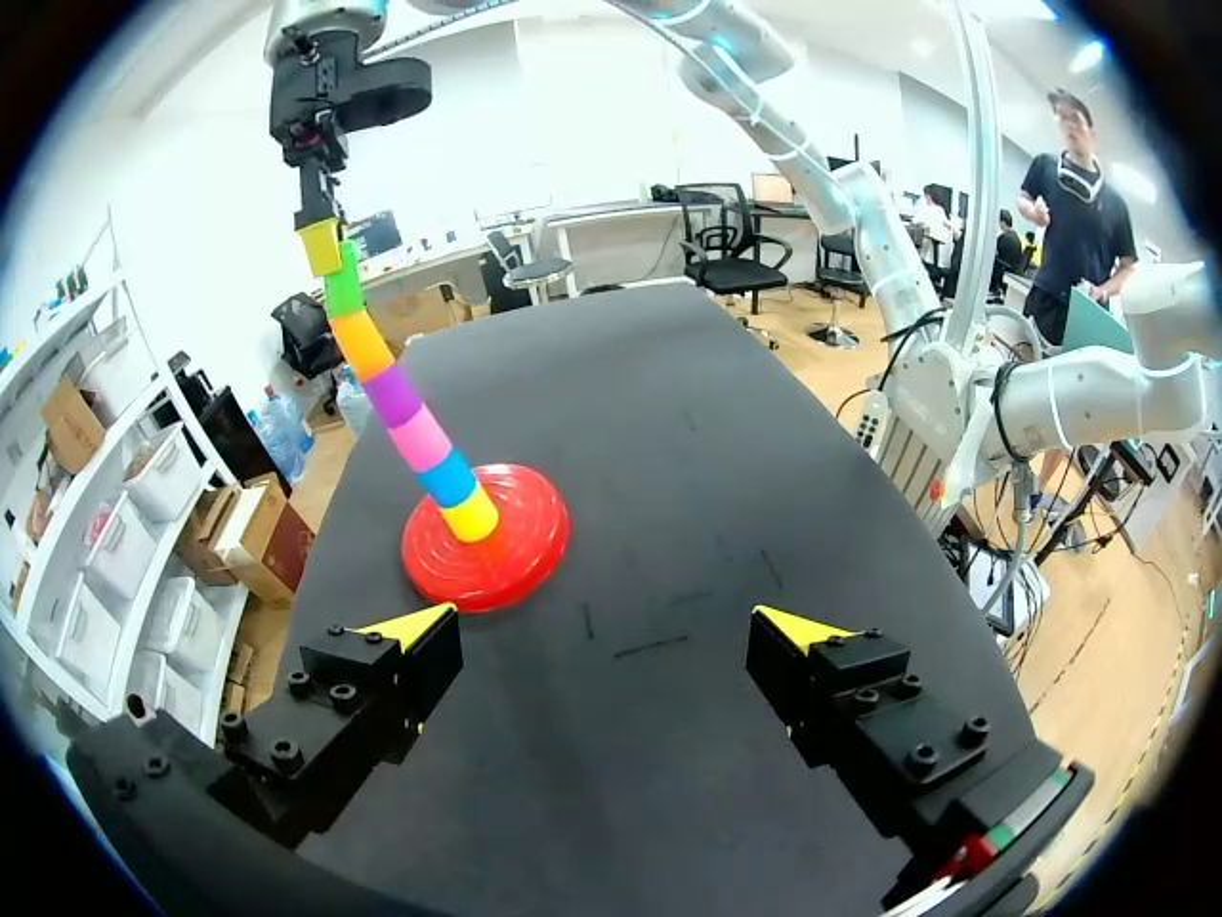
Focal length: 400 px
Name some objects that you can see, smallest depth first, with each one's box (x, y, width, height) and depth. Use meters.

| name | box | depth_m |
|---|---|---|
| red round base | [401, 464, 168, 149] | 0.353 |
| multicolored striped pole | [298, 220, 271, 391] | 0.357 |
| gray chair | [487, 231, 86, 73] | 1.555 |
| cardboard box | [369, 285, 103, 72] | 2.017 |
| black office chair | [674, 183, 118, 132] | 2.181 |
| computer monitor | [752, 174, 42, 30] | 2.275 |

